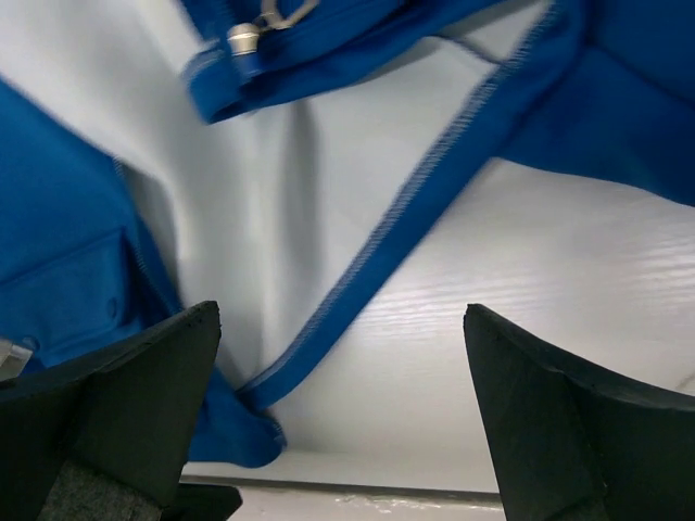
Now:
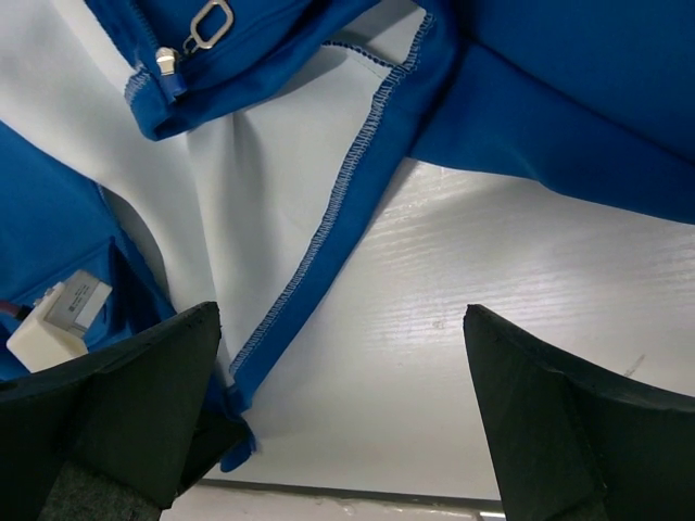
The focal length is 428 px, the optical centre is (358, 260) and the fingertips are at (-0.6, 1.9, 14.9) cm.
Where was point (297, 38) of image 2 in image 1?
[392, 25]
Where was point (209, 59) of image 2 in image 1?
[285, 39]
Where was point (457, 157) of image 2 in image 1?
[553, 160]
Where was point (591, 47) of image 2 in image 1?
out of view
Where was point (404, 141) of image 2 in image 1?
[495, 141]
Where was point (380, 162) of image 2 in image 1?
[464, 160]
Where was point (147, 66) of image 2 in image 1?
[222, 42]
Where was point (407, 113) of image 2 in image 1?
[508, 112]
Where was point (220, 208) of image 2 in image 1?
[271, 201]
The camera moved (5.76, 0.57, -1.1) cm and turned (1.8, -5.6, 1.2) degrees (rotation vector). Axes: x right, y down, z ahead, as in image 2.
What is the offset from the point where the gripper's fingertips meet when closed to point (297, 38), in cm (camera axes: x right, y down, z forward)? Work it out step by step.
In image 1: (392, 25)
Lens distortion: small
Corrected for the turn = (392, 25) rotated by (-1.8, 5.6, -1.2) degrees = (429, 38)
Parallax in x = 429 - 297 = 132 px
Pixels from centre = 429 - 358 = 71 px
Depth = (focal length · move right - pixels from centre · move ahead) / parallax = (428 · 5.76 - 71 · (-1.1)) / 132 = (2465.28 - (-78.1)) / 132 = 2543.38 / 132 = 19.3 cm
Right of the camera ≈ -2.8 cm
Down from the camera ≈ -10.2 cm
Offset = (right, down, depth) - fingertips = (-2.8, -10.2, 19.3) - (-0.6, 1.9, 14.9) = (-2.2, -12.1, 4.4) cm
Between the fingers? no
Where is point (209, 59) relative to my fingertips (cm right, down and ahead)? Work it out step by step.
In image 1: (285, 39)
Lens distortion: small
Corrected for the turn = (285, 39) rotated by (-1.8, 5.6, -1.2) degrees = (324, 59)
Parallax in x = 324 - 209 = 115 px
Pixels from centre = 324 - 358 = -34 px
Depth = (focal length · move right - pixels from centre · move ahead) / parallax = (428 · 5.76 - (-34) · (-1.1)) / 115 = (2465.28 - 37.4) / 115 = 2427.88 / 115 = 21.1 cm
Right of the camera ≈ -7.5 cm
Down from the camera ≈ -10.1 cm
Offset = (right, down, depth) - fingertips = (-7.5, -10.1, 21.1) - (-0.6, 1.9, 14.9) = (-6.9, -12.0, 6.2) cm
Between the fingers? no
